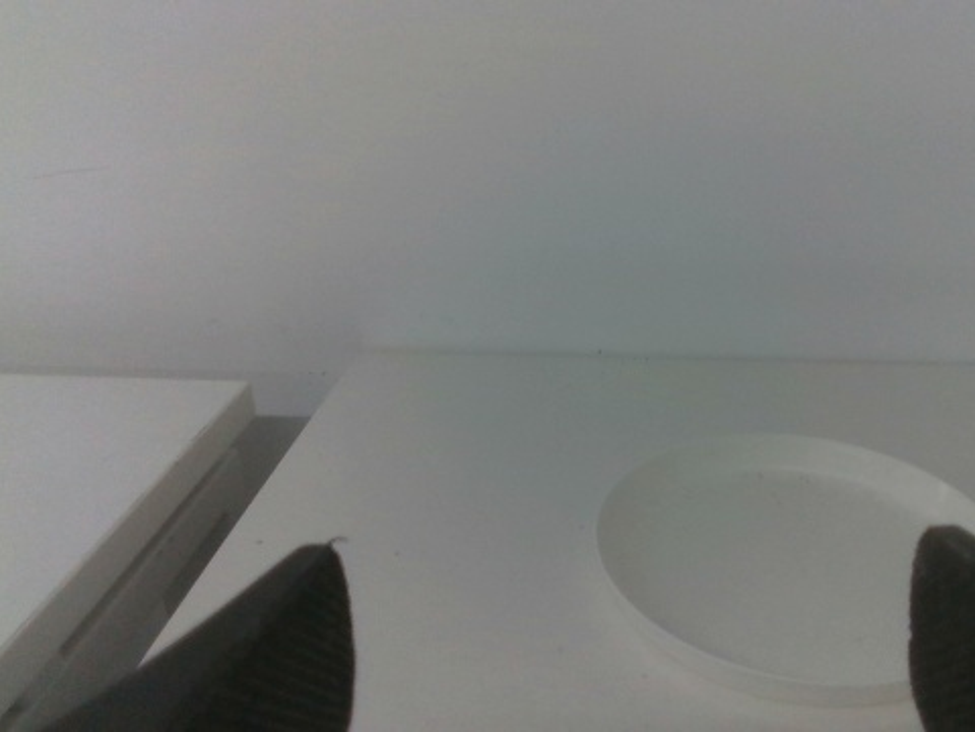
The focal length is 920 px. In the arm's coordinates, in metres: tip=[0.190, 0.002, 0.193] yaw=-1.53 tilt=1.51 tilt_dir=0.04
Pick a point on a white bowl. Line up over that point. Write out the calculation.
White bowl: pixel (795, 580)
Where the gripper would land: below the picture
Offset right in the picture ≈ 0.087 m
Offset up in the picture ≈ 0.236 m
Picture right, in the arm's axes = (cos(yaw), sin(yaw)) = (cos(-1.53), sin(-1.53)) = (0.041, -0.999)
Picture up, in the arm's axes = (-sin(yaw), cos(yaw)) = (0.999, 0.041)
Move = offset right · picture right + offset up · picture up = 0.087 · (0.041, -0.999) + 0.236 · (0.999, 0.041) = (0.239, -0.077) m
Target = tip + move = (0.190, 0.002) + (0.239, -0.077) = (0.429, -0.075) m
Distance to move = √(0.239² + (-0.077)²) = 0.251 m
Already lined up (within 0.02 m)? 0.251 ≥ 0.02, so no
